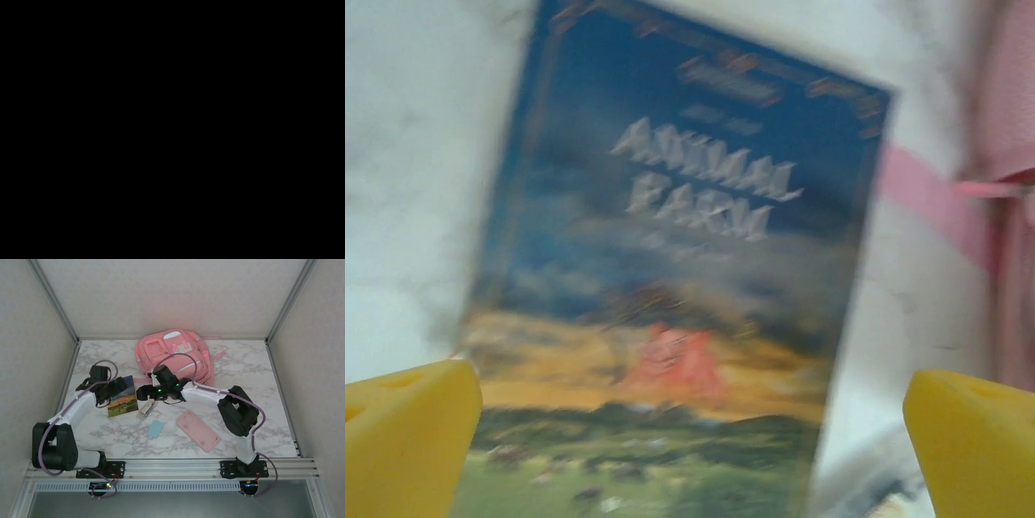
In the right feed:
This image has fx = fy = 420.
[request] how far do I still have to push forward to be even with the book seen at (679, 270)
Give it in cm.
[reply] approx. 8.8 cm
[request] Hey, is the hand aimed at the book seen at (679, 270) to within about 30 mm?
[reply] yes
